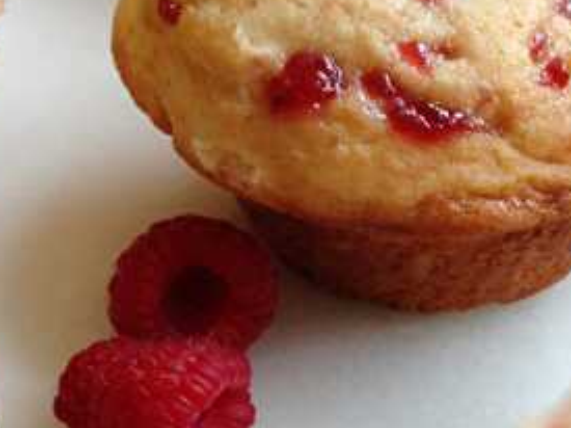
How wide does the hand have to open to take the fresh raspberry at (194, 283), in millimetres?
20
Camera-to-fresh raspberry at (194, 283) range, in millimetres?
280
